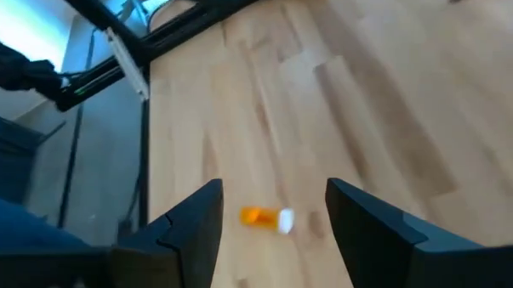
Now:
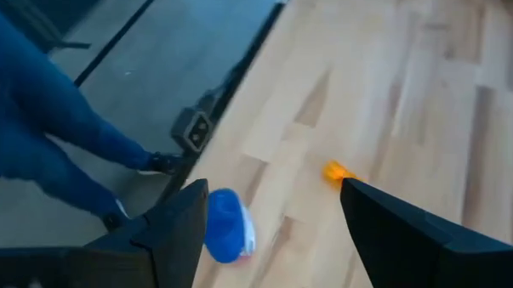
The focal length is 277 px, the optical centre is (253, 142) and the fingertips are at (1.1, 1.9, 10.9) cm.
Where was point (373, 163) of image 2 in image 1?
[278, 186]
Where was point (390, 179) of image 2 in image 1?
[297, 192]
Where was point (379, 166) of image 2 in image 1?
[283, 186]
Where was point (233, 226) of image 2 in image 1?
out of view
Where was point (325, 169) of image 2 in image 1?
[242, 218]
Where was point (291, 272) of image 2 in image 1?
out of view
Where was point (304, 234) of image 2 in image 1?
[261, 287]
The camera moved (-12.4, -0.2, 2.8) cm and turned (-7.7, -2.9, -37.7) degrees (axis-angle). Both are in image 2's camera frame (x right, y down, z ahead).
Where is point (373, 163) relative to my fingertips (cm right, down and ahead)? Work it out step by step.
In image 1: (278, 186)
Lens distortion: small
With the camera's turn undone = (278, 186) rotated by (7.7, 2.9, 37.7) degrees = (271, 161)
Shift in x = 271 - 373 = -102 px
Pixels from centre = 271 - 253 = 18 px
Depth = (focal length * move right - pixels from centre * move ahead) / shift = (277 * (-12.4) - 18 * 2.8) / (-102) = (-3434.8 - 50.4) / (-102) = -3485.2 / (-102) = 34.2 cm
Right of the camera ≈ 15.0 cm
Down from the camera ≈ 2.6 cm
From the fingertips = (right, down, depth) - fingertips = (15.0, 2.6, 34.2) - (1.1, 1.9, 10.9) = (13.9, 0.7, 23.3) cm
If I closed now, would that point be between the fingertips? no
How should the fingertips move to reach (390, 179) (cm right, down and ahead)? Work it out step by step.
In image 1: (297, 192)
Lens distortion: small
With the camera's turn undone = (297, 192) rotated by (7.7, 2.9, 37.7) degrees = (282, 178)
Shift in x = 282 - 390 = -108 px
Pixels from centre = 282 - 253 = 29 px
Depth = (focal length * move right - pixels from centre * move ahead) / shift = (277 * (-12.4) - 29 * 2.8) / (-108) = (-3434.8 - 81.2) / (-108) = -3516 / (-108) = 32.6 cm
Right of the camera ≈ 16.4 cm
Down from the camera ≈ 4.4 cm
From the fingertips = (right, down, depth) - fingertips = (16.4, 4.4, 32.6) - (1.1, 1.9, 10.9) = (15.3, 2.5, 21.7) cm
If I closed now, would that point be between the fingertips? no
